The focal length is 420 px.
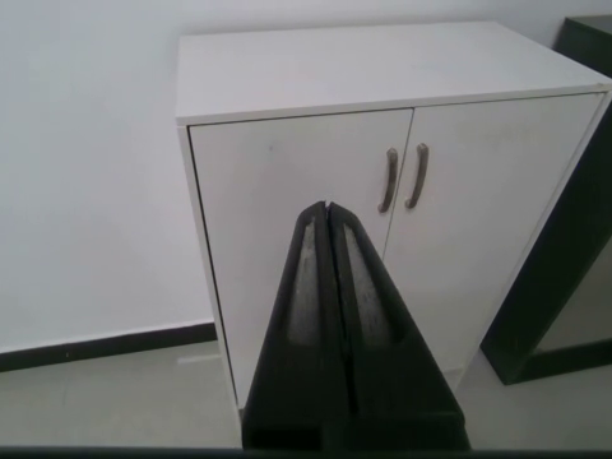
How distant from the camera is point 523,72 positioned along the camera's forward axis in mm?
553

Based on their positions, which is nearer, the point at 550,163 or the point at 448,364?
the point at 550,163

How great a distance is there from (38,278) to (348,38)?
2.715 ft

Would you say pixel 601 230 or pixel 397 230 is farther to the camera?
pixel 601 230

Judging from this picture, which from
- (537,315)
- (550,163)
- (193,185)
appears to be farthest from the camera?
(537,315)

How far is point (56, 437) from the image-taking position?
0.977m

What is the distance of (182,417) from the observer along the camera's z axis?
3.387 feet

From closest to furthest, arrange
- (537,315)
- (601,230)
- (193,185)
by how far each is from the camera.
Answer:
(193,185) → (601,230) → (537,315)

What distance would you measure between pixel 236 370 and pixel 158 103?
0.501m

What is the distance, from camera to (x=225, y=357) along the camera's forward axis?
0.724 meters

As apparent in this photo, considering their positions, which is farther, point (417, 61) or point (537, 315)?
point (537, 315)

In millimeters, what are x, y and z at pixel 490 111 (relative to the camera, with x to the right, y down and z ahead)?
(227, -145, 523)

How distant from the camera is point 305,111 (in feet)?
1.500

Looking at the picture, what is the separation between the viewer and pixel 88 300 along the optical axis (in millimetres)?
999

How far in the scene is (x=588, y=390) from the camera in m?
1.160

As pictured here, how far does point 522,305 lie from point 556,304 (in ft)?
0.345

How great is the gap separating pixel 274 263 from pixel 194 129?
239 mm

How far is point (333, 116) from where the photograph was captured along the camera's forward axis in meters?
0.474

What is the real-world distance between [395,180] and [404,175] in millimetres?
18

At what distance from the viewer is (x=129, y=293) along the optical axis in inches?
39.84

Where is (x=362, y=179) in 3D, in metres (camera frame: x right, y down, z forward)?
(0.073, -0.065, 0.545)

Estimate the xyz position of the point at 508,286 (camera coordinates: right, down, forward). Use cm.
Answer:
(37.8, 10.7, 79.3)

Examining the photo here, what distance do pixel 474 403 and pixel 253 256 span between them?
0.850m
